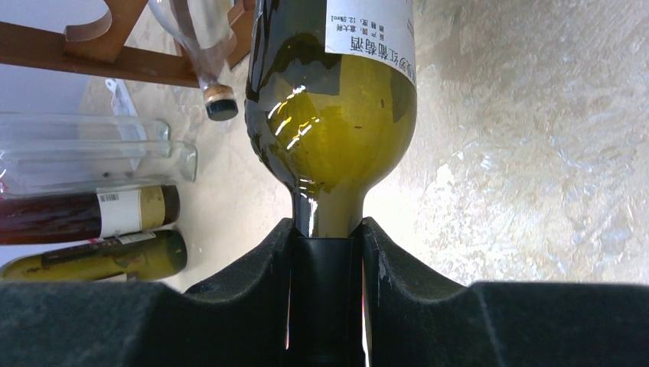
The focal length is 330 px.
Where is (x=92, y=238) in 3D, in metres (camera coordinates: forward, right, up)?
(0.462, -0.335, -0.070)

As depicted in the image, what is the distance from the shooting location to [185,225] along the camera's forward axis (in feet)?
1.65

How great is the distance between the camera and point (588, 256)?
18.0cm

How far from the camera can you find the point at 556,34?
17.9 centimetres

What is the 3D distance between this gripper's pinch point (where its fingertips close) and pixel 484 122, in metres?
0.13

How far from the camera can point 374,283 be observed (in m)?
0.10

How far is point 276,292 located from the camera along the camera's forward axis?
0.317 feet

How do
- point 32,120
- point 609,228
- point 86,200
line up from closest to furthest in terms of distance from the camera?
point 609,228 → point 32,120 → point 86,200

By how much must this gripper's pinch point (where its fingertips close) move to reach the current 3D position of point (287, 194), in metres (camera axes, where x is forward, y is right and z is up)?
(0.191, -0.043, 0.010)

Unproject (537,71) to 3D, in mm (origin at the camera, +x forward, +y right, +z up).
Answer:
(187, 118, 67)

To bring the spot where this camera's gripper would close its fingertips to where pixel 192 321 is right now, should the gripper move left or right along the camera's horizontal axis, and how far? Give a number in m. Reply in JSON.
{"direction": "left", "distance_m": 0.018}

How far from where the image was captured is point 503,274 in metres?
0.21

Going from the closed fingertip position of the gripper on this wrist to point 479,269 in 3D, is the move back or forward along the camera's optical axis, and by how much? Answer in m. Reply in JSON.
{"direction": "forward", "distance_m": 0.071}

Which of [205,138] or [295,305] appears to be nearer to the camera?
[295,305]

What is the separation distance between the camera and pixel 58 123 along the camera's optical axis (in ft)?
1.32

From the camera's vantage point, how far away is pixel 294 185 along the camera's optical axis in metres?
0.13

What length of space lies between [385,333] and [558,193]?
0.516ft

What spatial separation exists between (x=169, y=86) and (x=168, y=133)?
6.9cm

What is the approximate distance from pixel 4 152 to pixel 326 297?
39.9 cm

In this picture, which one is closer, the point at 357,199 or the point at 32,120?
the point at 357,199

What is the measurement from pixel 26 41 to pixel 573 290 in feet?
1.25

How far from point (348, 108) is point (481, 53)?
0.14 meters

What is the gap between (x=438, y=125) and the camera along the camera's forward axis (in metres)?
0.23

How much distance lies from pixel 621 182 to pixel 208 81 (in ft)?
1.03

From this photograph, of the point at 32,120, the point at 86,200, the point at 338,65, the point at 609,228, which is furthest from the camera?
the point at 86,200

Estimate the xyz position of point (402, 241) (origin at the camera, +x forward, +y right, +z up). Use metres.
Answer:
(0.258, 0.055, -0.041)

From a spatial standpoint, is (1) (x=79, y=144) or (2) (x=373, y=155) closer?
(2) (x=373, y=155)
